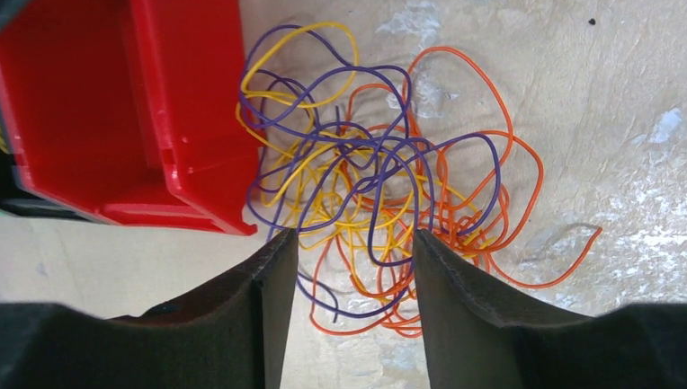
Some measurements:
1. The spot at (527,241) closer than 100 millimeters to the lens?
nope
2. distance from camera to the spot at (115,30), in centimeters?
Roughly 27.1 centimeters.
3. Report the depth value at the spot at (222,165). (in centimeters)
About 21.5 centimeters.
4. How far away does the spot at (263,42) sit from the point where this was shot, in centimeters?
Estimated at 23.7 centimeters.
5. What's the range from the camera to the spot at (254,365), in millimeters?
It's 87 millimeters away.
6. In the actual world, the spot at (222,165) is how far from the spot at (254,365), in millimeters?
146 millimeters or so.
